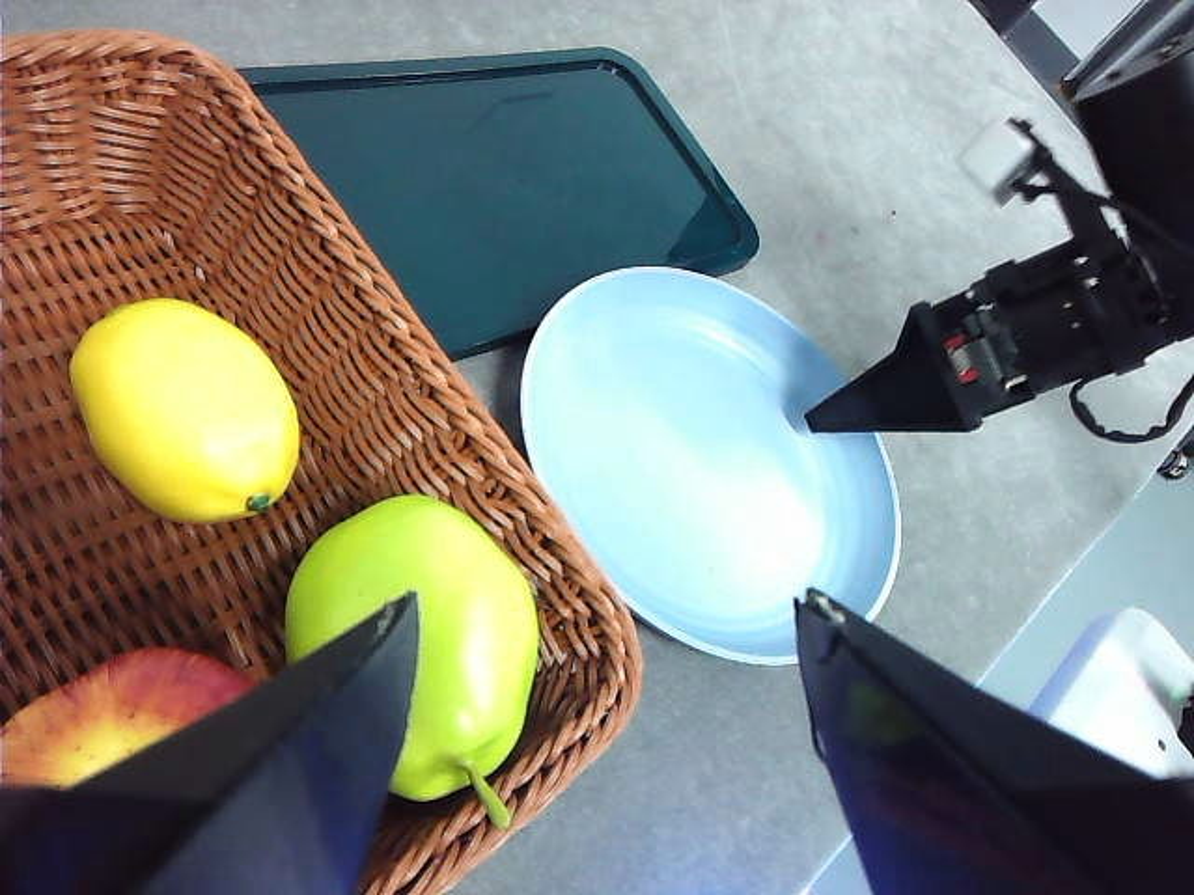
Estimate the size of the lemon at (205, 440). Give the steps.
True size ≈ 7.5 cm
Edges: (117, 308), (255, 514)
Size in the image = sqrt((255 - 117)^2 + (514 - 308)^2) = 248 px
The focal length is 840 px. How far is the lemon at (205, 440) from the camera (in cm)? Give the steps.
Depth = focal length * true size / size in the image = 840 * 7.5 / 248 = 25.4 cm
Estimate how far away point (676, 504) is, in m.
0.388
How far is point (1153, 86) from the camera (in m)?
0.281
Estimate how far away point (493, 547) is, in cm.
25.2
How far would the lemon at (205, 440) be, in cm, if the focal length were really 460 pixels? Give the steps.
Depth = focal length * true size / size in the image = 460 * 7.5 / 248 = 13.9 cm
